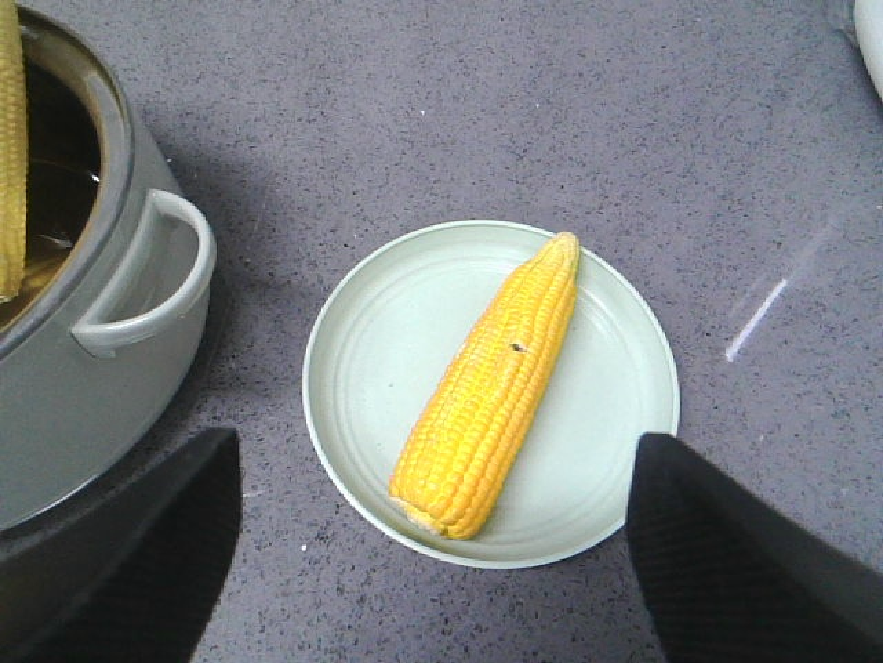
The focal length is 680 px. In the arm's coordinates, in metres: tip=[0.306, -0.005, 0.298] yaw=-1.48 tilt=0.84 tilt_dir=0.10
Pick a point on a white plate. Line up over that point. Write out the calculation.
White plate: pixel (396, 318)
Where the gripper would land: (431, 598)
Gap right in the image ≈ -0.023 m
Gap up in the image ≈ 0.147 m
Image right, in the arm's axes = (cos(yaw), sin(yaw)) = (cos(-1.48), sin(-1.48)) = (0.091, -0.996)
Image up, in the arm's axes = (-sin(yaw), cos(yaw)) = (0.996, 0.091)
Move = gap right × image right + gap up × image up = -0.023 × (0.091, -0.996) + 0.147 × (0.996, 0.091) = (0.144, 0.036) m
New position = tip + move = (0.306, -0.005) + (0.144, 0.036) = (0.450, 0.031) m
Distance to move = √(0.144² + 0.036²) = 0.148 m
Lined up before the move (within 0.02 m)? 0.148 ≥ 0.02, so no
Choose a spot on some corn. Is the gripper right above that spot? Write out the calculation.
Corn: pixel (467, 435)
Where the gripper would land: (431, 598)
Gap right in the image ≈ 0.015 m
Gap up in the image ≈ 0.065 m
Image right, in the arm's axes = (cos(yaw), sin(yaw)) = (cos(-1.48), sin(-1.48)) = (0.091, -0.996)
Image up, in the arm's axes = (-sin(yaw), cos(yaw)) = (0.996, 0.091)
Move = gap right × image right + gap up × image up = 0.015 × (0.091, -0.996) + 0.065 × (0.996, 0.091) = (0.066, -0.009) m
New position = tip + move = (0.306, -0.005) + (0.066, -0.009) = (0.372, -0.014) m
Distance to move = √(0.066² + (-0.009)²) = 0.067 m
Lined up (within 0.02 m)? 0.067 ≥ 0.02, so no
